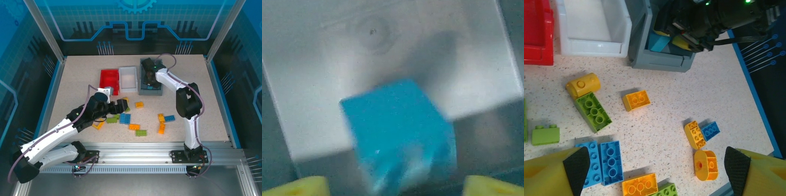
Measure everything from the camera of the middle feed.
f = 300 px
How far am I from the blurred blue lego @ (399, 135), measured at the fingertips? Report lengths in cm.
approx. 2.5 cm

